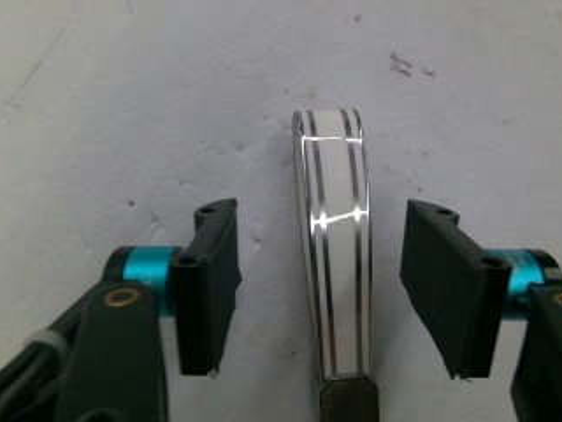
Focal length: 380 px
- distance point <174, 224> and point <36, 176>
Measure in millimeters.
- Just about 43 millimeters.
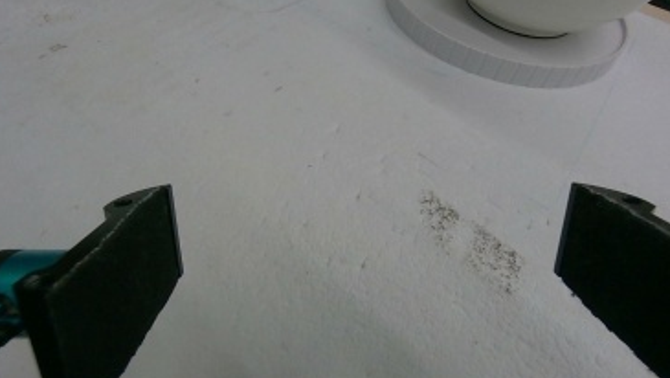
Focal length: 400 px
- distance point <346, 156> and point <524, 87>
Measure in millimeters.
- Just about 129 millimeters.
